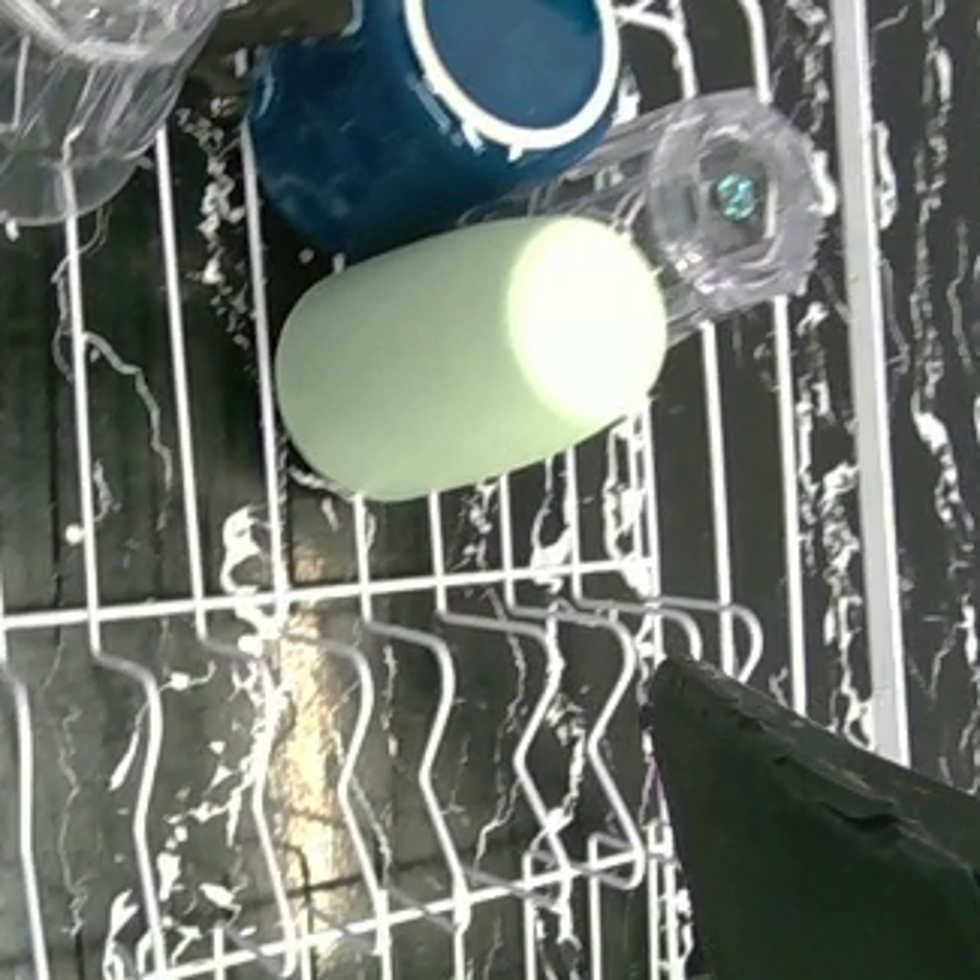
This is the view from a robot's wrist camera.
I need to know whether the green tumbler at (x=444, y=363) is less than 40 cm from the hand's fingertips. Return JSON.
=> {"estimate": true}
From the wrist camera view, how far is the navy mug at (x=465, y=88) from the fingertips, in cm? Return JSON.
=> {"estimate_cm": 21.2}
